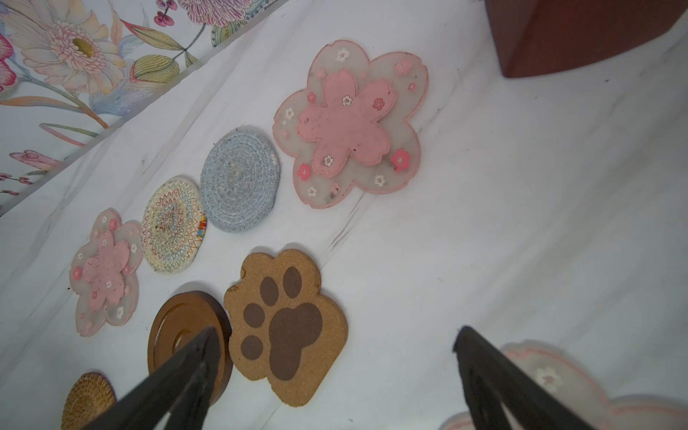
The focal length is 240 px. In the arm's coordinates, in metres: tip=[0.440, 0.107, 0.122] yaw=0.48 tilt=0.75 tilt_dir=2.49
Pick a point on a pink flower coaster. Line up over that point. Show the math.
Pink flower coaster: at (347, 133)
Where the gripper would land: (381, 297)
Gap right in the image ≈ -0.026 m
Gap up in the image ≈ 0.135 m
Image right, in the arm's axes = (cos(yaw), sin(yaw)) = (cos(0.48), sin(0.48)) = (0.887, 0.462)
Image up, in the arm's axes = (-sin(yaw), cos(yaw)) = (-0.462, 0.887)
Move = gap right × image right + gap up × image up = -0.026 × (0.887, 0.462) + 0.135 × (-0.462, 0.887) = (-0.085, 0.108) m
Target = tip + move = (0.440, 0.107) + (-0.085, 0.108) = (0.355, 0.215) m
Distance to move = √((-0.085)² + 0.108²) = 0.137 m
Lined up to begin with (within 0.02 m)? 0.137 ≥ 0.02, so no
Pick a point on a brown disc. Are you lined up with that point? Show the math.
Brown disc: at (192, 311)
Where the gripper would land: (381, 297)
Gap right in the image ≈ -0.194 m
Gap up in the image ≈ -0.021 m
Image right, in the arm's axes = (cos(yaw), sin(yaw)) = (cos(0.48), sin(0.48)) = (0.887, 0.462)
Image up, in the arm's axes = (-sin(yaw), cos(yaw)) = (-0.462, 0.887)
Move = gap right × image right + gap up × image up = -0.194 × (0.887, 0.462) + (-0.021) × (-0.462, 0.887) = (-0.162, -0.108) m
Target = tip + move = (0.440, 0.107) + (-0.162, -0.108) = (0.278, -0.001) m
Distance to move = √((-0.162)² + (-0.108)²) = 0.195 m
Lined up (within 0.02 m)? 0.195 ≥ 0.02, so no
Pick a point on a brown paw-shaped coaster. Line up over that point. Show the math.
Brown paw-shaped coaster: at (290, 329)
Where the gripper would land: (381, 297)
Gap right in the image ≈ -0.081 m
Gap up in the image ≈ -0.028 m
Image right, in the arm's axes = (cos(yaw), sin(yaw)) = (cos(0.48), sin(0.48)) = (0.887, 0.462)
Image up, in the arm's axes = (-sin(yaw), cos(yaw)) = (-0.462, 0.887)
Move = gap right × image right + gap up × image up = -0.081 × (0.887, 0.462) + (-0.028) × (-0.462, 0.887) = (-0.059, -0.062) m
Target = tip + move = (0.440, 0.107) + (-0.059, -0.062) = (0.381, 0.045) m
Distance to move = √((-0.059)² + (-0.062)²) = 0.086 m
Lined up to begin with (within 0.02 m)? 0.086 ≥ 0.02, so no
